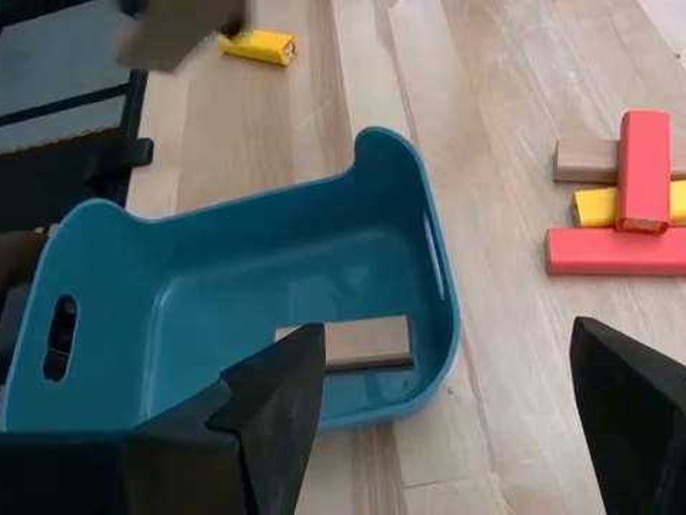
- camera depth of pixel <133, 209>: 36.8 centimetres.
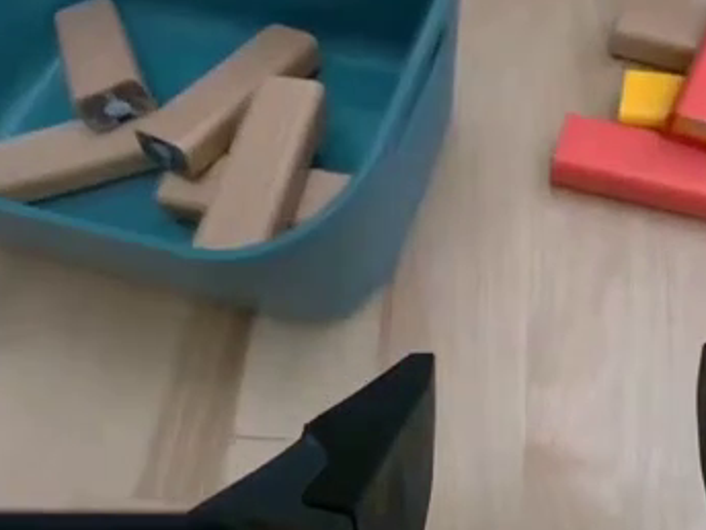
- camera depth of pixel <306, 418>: 21.8 centimetres.
